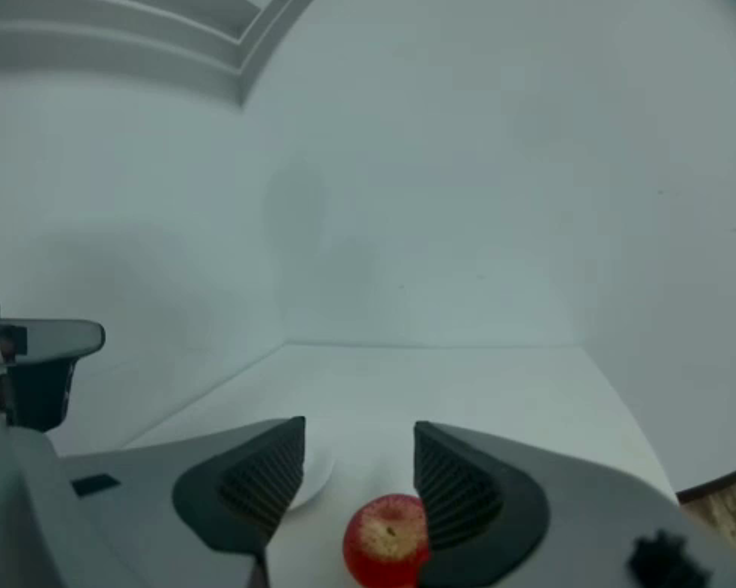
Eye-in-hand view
Question: Say the depth of the spot at pixel (475, 226). [inches] No need to be exact. Use a full sentence.
Answer: The range from the camera to the spot at pixel (475, 226) is 17 in.

Question: What's the z-distance of the spot at pixel (490, 371) from the camera? [inches] No need to be exact. Use a full sentence.
Answer: Measured from the camera, the spot at pixel (490, 371) is 15 in away.

Question: Check which of the spot at pixel (343, 474) and the spot at pixel (383, 225) is farther from the camera. Use a full sentence.
Answer: Comparing the spot at pixel (383, 225) and the spot at pixel (343, 474), the more distant object is the spot at pixel (383, 225).

Question: How far from the camera would you say the spot at pixel (542, 171) is? [inches] No need to be exact. Use a full sentence.
Answer: The spot at pixel (542, 171) is at a depth of 14 in.

Question: What's the distance from my viewpoint to the spot at pixel (312, 365)? [inches] No need to be exact. Use a full sentence.
Answer: The depth at the spot at pixel (312, 365) is 21 in.

Question: In this picture, how far from the camera is the spot at pixel (337, 243)? [inches] No need to be exact. Use a full sentence.
Answer: The image puts the spot at pixel (337, 243) at a depth of 22 in.

Question: Estimate the distance that separates the spot at pixel (312, 365) and the spot at pixel (542, 171). [inches] No need to be exact. Use a full sentence.
Answer: distance from the spot at pixel (312, 365) to the spot at pixel (542, 171) is roughly 25 in

